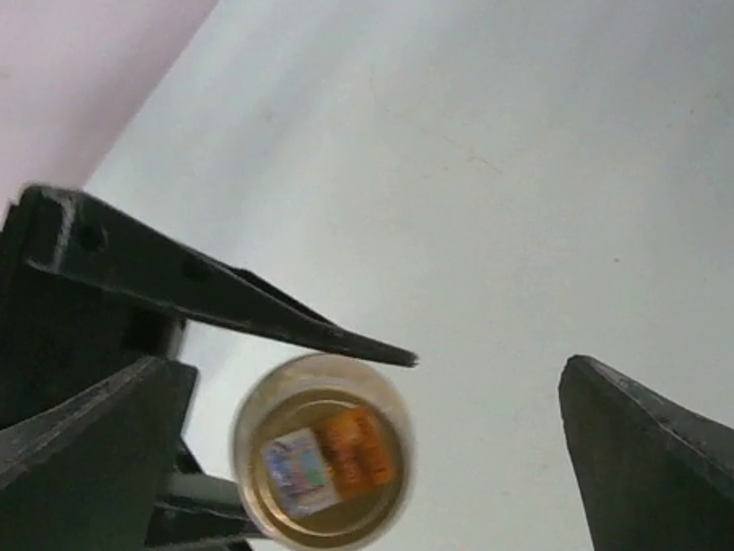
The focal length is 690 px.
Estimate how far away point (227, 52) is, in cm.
66.5
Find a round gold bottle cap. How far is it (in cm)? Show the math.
Location: (322, 423)
Edges: (233, 454), (410, 454)
Size in the image = 410 − 233 = 177 px
Physical size ≈ 4.3 cm
Distance from the camera = focal length × physical size ÷ size in the image = 690 × 4.3 ÷ 177 = 16.8 cm
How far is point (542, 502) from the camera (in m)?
0.392
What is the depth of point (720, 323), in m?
0.370
